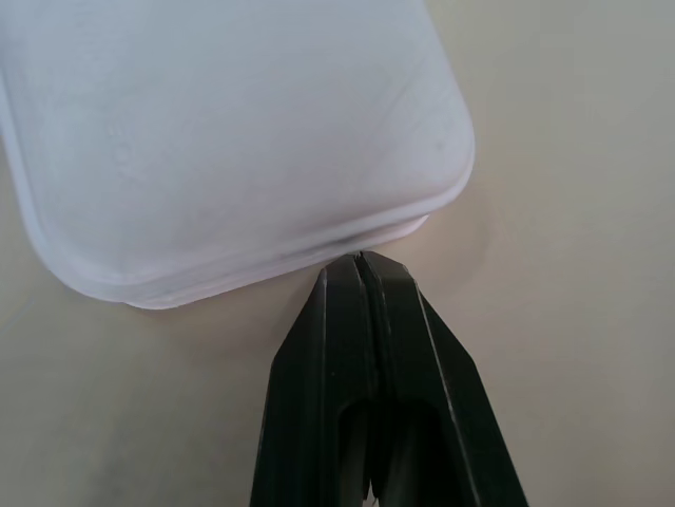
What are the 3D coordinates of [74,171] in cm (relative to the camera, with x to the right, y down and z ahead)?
(-5.1, -1.6, 8.2)

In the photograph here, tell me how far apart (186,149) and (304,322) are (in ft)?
0.143

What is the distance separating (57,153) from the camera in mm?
83

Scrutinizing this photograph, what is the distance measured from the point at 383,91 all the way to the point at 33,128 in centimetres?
7.3

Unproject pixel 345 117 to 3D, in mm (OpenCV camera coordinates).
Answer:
(3, -29, 88)

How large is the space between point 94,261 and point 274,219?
0.036 m

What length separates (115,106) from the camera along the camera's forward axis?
86 mm

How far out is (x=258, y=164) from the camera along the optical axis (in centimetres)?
8.4

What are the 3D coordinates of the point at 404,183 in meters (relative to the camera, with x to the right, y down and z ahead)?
(0.015, -0.015, 0.087)

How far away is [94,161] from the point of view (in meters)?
0.083

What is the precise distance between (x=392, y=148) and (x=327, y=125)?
0.048 ft

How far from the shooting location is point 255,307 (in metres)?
0.095

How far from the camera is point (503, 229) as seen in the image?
0.349 ft

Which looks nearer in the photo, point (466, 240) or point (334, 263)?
point (334, 263)

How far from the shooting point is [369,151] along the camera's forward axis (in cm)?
8.7

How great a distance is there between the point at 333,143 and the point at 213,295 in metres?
0.043

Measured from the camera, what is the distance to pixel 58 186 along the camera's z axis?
82 mm

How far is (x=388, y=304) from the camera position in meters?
0.066
